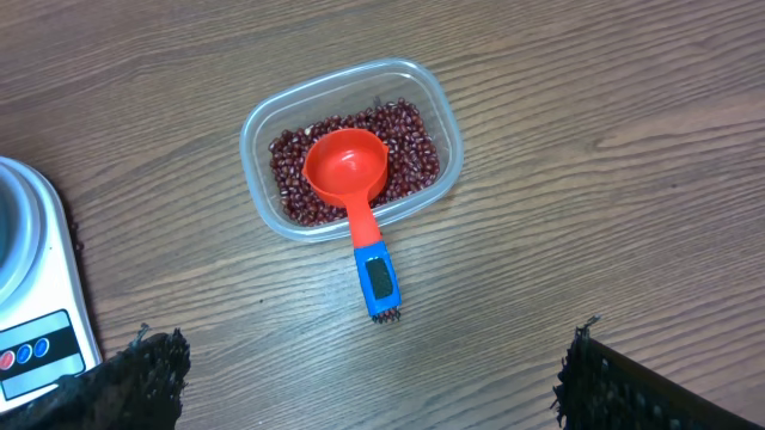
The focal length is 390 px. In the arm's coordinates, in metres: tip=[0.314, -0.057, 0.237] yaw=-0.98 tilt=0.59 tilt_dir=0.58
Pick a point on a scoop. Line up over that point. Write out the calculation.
Scoop: at (347, 159)
Where the gripper would land: (379, 308)
Gap right in the image: about -0.028 m
Gap up in the image: about 0.115 m
Image right, in the arm's axes = (cos(yaw), sin(yaw)) = (cos(-0.98), sin(-0.98)) = (0.557, -0.830)
Image up, in the arm's axes = (-sin(yaw), cos(yaw)) = (0.830, 0.557)
Move = gap right * image right + gap up * image up = -0.028 * (0.557, -0.830) + 0.115 * (0.830, 0.557) = (0.080, 0.087) m
Target = tip + move = (0.314, -0.057) + (0.080, 0.087) = (0.394, 0.030) m
Length of the move = sqrt(0.080^2 + 0.087^2) = 0.118 m
Lined up already (within 0.02 m)? 0.118 >= 0.02, so no
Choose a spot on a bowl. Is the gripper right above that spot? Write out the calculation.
Bowl: at (349, 90)
Where the gripper would land: (379, 308)
Gap right in the image: about -0.025 m
Gap up in the image: about 0.165 m
Image right, in the arm's axes = (cos(yaw), sin(yaw)) = (cos(-0.98), sin(-0.98)) = (0.557, -0.830)
Image up, in the arm's axes = (-sin(yaw), cos(yaw)) = (0.830, 0.557)
Move = gap right * image right + gap up * image up = -0.025 * (0.557, -0.830) + 0.165 * (0.830, 0.557) = (0.123, 0.113) m
Target = tip + move = (0.314, -0.057) + (0.123, 0.113) = (0.437, 0.056) m
Length of the move = sqrt(0.123^2 + 0.113^2) = 0.167 m
Lined up (within 0.02 m)? 0.167 >= 0.02, so no
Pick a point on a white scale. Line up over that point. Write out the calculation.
White scale: at (49, 348)
Where the gripper would land: (379, 308)
Gap right in the image: about -0.271 m
Gap up in the image: about -0.041 m
Image right, in the arm's axes = (cos(yaw), sin(yaw)) = (cos(-0.98), sin(-0.98)) = (0.557, -0.830)
Image up, in the arm's axes = (-sin(yaw), cos(yaw)) = (0.830, 0.557)
Move = gap right * image right + gap up * image up = -0.271 * (0.557, -0.830) + (-0.041) * (0.830, 0.557) = (-0.185, 0.202) m
Target = tip + move = (0.314, -0.057) + (-0.185, 0.202) = (0.129, 0.145) m
Length of the move = sqrt((-0.185)^2 + 0.202^2) = 0.274 m
Lined up already (within 0.02 m)? 0.274 >= 0.02, so no
